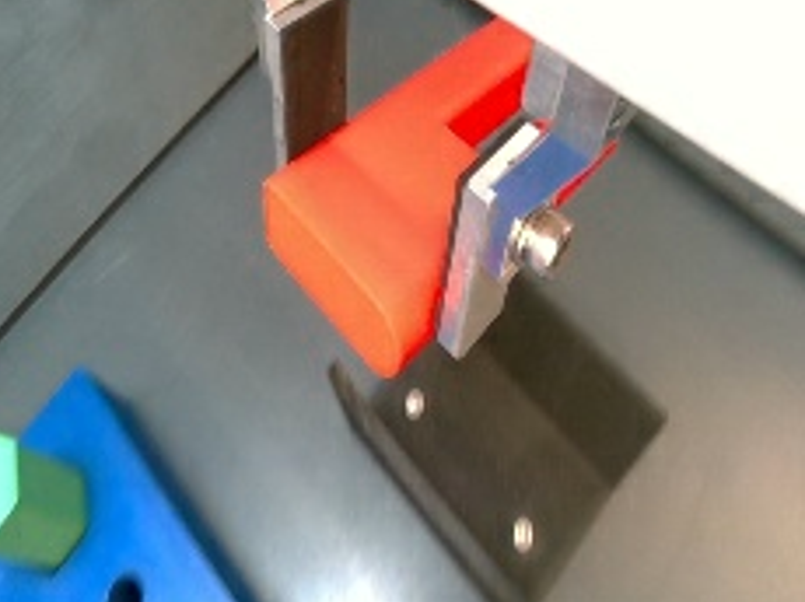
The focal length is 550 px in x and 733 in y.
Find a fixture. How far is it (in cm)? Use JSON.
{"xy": [512, 428], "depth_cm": 29.6}
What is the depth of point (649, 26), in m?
0.06
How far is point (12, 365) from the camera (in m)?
0.37
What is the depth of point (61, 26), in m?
0.35
